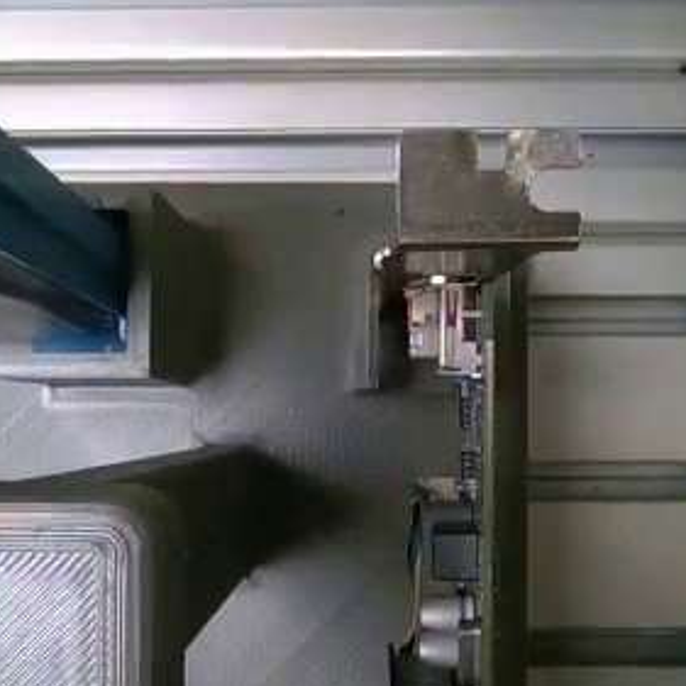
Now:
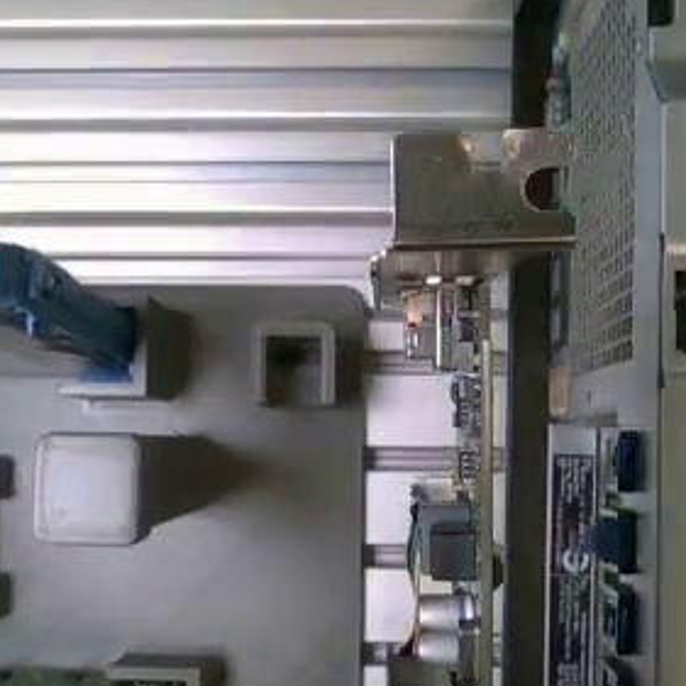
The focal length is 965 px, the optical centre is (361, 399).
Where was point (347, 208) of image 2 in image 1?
[493, 51]
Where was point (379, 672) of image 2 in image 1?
out of view
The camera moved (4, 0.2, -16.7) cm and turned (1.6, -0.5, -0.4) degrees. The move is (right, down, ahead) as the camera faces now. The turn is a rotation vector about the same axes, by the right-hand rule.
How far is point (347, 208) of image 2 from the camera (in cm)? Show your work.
In image 1: (493, 51)
Lens distortion: small
With the camera's turn undone = (493, 51) rotated by (-1.6, 0.5, 0.4) degrees = (503, 82)
Disparity in x = 503 - 347 = 156 px
Pixels from centre = 503 - 361 = 142 px
Depth = (focal length × move right - pixels from centre × move ahead) / disparity = (965 × 4 - 142 × (-16.7)) / 156 = (3860 - (-2371.4)) / 156 = 6231.4 / 156 = 39.9 cm
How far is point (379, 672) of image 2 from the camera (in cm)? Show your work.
In image 1: out of view, so can't triangulate
Estimated depth ≈ 38.9 cm
